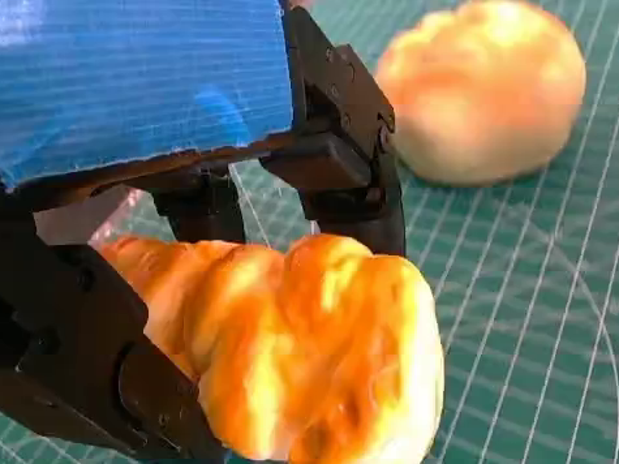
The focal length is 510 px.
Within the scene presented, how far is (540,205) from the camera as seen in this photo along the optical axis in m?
0.186

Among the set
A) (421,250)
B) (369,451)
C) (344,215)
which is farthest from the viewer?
(421,250)

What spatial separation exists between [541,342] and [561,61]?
9.3cm

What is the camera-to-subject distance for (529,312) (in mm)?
161

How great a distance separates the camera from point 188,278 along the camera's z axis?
0.110m

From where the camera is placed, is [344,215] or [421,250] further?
[421,250]

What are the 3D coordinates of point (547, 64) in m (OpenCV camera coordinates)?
(0.079, -0.055, 0.172)

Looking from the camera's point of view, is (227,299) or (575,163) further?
(575,163)

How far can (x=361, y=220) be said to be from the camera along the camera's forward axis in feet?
0.446

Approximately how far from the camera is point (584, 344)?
0.150 metres

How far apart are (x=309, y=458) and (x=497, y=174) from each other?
0.129 m

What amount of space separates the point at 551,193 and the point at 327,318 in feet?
0.393

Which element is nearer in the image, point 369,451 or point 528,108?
point 369,451

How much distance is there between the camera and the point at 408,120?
187mm

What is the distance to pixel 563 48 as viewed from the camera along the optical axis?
177mm

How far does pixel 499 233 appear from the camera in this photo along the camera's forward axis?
0.183 metres

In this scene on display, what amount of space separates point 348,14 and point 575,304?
0.226m

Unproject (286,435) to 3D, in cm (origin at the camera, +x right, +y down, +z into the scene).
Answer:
(-0.5, 4.2, 10.4)

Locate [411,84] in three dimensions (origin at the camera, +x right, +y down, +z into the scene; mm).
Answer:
(36, -53, 186)

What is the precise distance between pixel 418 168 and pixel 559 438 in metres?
0.105

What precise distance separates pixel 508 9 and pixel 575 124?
5.4cm

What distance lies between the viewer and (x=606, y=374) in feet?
0.471

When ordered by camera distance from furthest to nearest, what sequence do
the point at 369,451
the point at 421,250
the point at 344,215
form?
1. the point at 421,250
2. the point at 344,215
3. the point at 369,451
